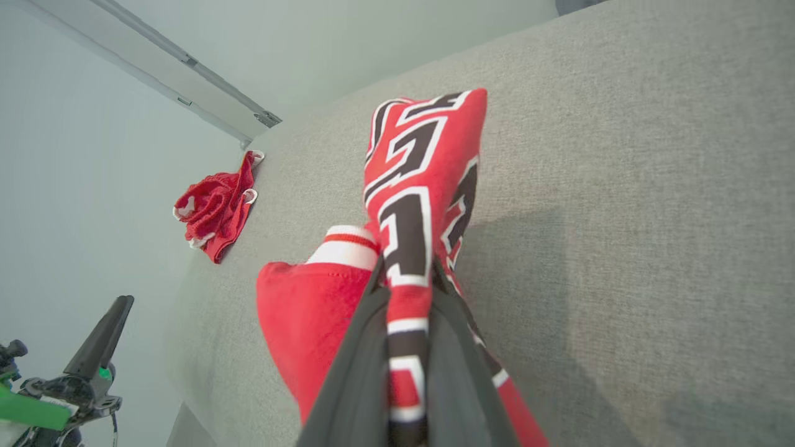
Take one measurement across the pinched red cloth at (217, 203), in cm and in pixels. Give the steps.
Actual size ≈ 18.5 cm
Opposite edges: (189, 244), (255, 150)
Apparent size = √((255 − 189)² + (244 − 150)²) = 115 px
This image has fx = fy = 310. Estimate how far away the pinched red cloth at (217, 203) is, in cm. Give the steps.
Distance from the camera = focal length × actual size / apparent size = 310 × 18.5 / 115 = 49.9 cm
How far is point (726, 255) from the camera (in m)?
0.13
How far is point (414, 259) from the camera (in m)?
0.08
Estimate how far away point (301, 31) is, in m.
0.70
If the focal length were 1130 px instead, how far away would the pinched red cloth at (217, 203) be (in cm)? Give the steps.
Distance from the camera = focal length × actual size / apparent size = 1130 × 18.5 / 115 = 181.8 cm
